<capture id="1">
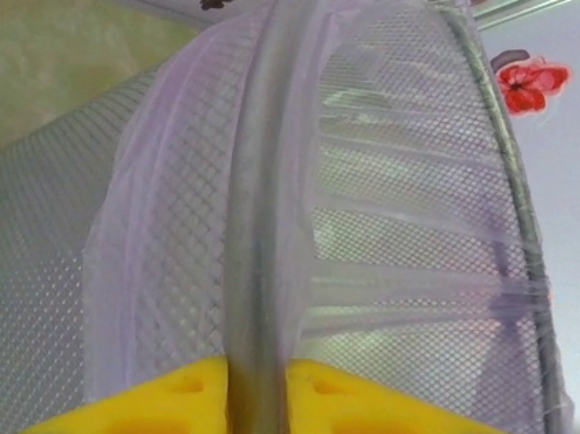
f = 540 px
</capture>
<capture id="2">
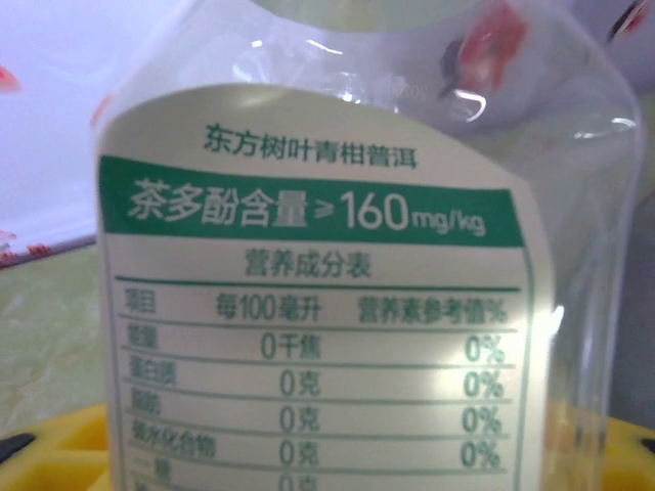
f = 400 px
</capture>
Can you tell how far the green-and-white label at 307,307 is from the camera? 5.6 centimeters from the camera.
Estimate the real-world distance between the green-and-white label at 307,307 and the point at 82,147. Straight line: 35.1 centimeters.
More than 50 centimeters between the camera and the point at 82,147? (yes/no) No
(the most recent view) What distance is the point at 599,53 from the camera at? 42.0 centimeters or so.
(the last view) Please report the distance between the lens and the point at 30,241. Somewhere near 40.7 centimeters.
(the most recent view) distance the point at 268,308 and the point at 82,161 roughly 36.1 centimeters
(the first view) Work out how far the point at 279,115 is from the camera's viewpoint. The depth is 10.3 centimeters.
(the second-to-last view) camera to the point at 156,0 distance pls Somewhere near 49.9 centimeters.
